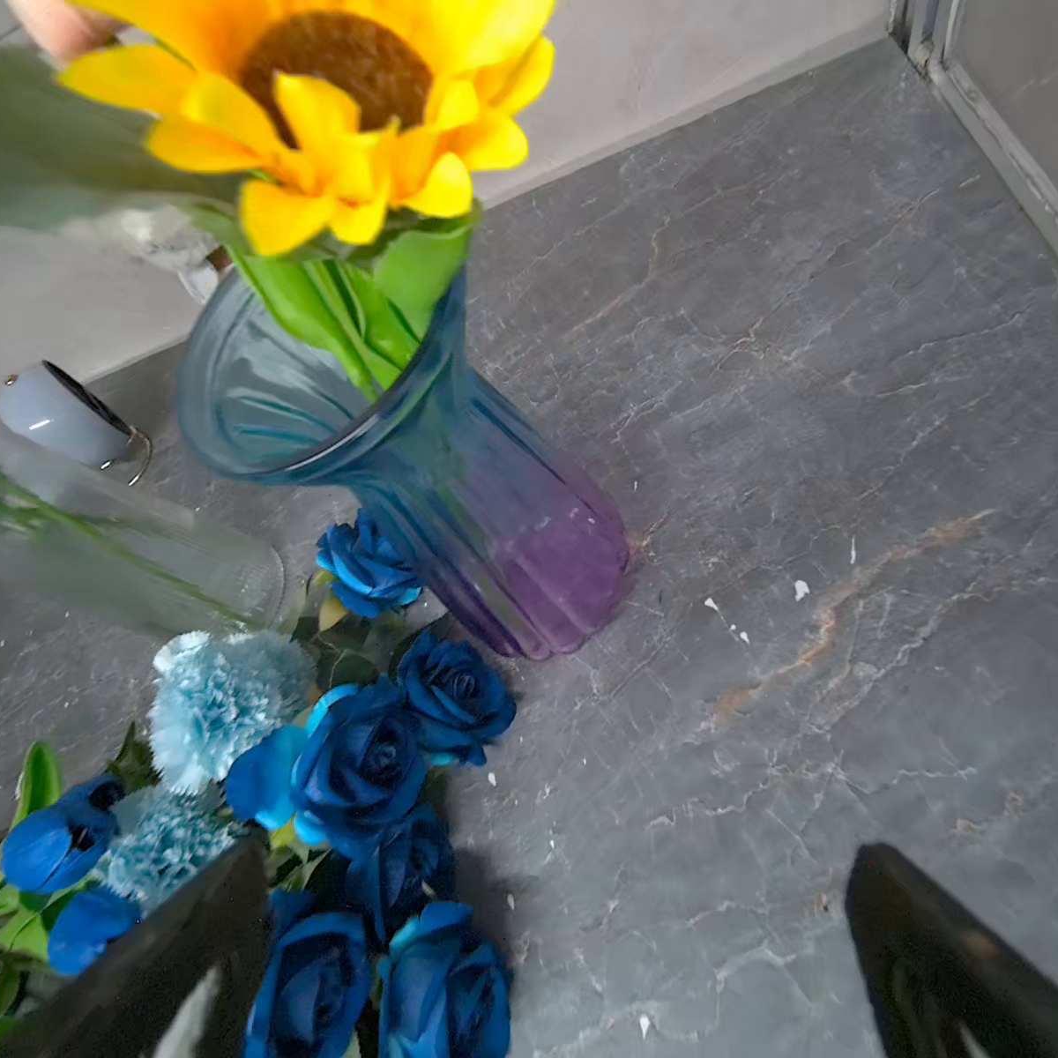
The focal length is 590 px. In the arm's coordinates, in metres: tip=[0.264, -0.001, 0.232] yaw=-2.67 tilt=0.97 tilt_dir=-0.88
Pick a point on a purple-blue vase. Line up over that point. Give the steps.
Purple-blue vase: pixel (462, 516)
Going straight down, the gripper lands at: (707, 858)
Error right in the picture ≈ -0.070 m
Error up in the picture ≈ 0.111 m
Picture right, in the arm's axes = (cos(yaw), sin(yaw)) = (cos(-2.67), sin(-2.67)) = (-0.891, -0.454)
Picture up, in the arm's axes = (-sin(yaw), cos(yaw)) = (0.454, -0.891)
Move = error right × picture right + error up × picture up = -0.070 × (-0.891, -0.454) + 0.111 × (0.454, -0.891) = (0.113, -0.067) m
Target = tip + move = (0.264, -0.001) + (0.113, -0.067) = (0.377, -0.068) m
Distance to move = √(0.113² + (-0.067)²) = 0.131 m
Lined up before moving (within 0.02 m)? 0.131 ≥ 0.02, so no
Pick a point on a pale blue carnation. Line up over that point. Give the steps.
Pale blue carnation: pixel (233, 681)
Going straight down, the gripper lands at: (707, 858)
Error right in the picture ≈ -0.220 m
Error up in the picture ≈ 0.073 m
Picture right, in the arm's axes = (cos(yaw), sin(yaw)) = (cos(-2.67), sin(-2.67)) = (-0.891, -0.454)
Picture up, in the arm's axes = (-sin(yaw), cos(yaw)) = (0.454, -0.891)
Move = error right × picture right + error up × picture up = -0.220 × (-0.891, -0.454) + 0.073 × (0.454, -0.891) = (0.229, 0.035) m
Target = tip + move = (0.264, -0.001) + (0.229, 0.035) = (0.493, 0.034) m
Distance to move = √(0.229² + 0.035²) = 0.232 m
Lined up before moving (within 0.02 m)? 0.232 ≥ 0.02, so no
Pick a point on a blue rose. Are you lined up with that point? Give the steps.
Blue rose: pixel (444, 972)
Going straight down, the gripper lands at: (707, 858)
Error right in the picture ≈ -0.111 m
Error up in the picture ≈ -0.041 m
Picture right, in the arm's axes = (cos(yaw), sin(yaw)) = (cos(-2.67), sin(-2.67)) = (-0.891, -0.454)
Picture up, in the arm's axes = (-sin(yaw), cos(yaw)) = (0.454, -0.891)
Move = error right × picture right + error up × picture up = -0.111 × (-0.891, -0.454) + (-0.041) × (0.454, -0.891) = (0.080, 0.087) m
Target = tip + move = (0.264, -0.001) + (0.080, 0.087) = (0.344, 0.086) m
Distance to move = √(0.080² + 0.087²) = 0.118 m
Lined up (within 0.02 m)? 0.118 ≥ 0.02, so no
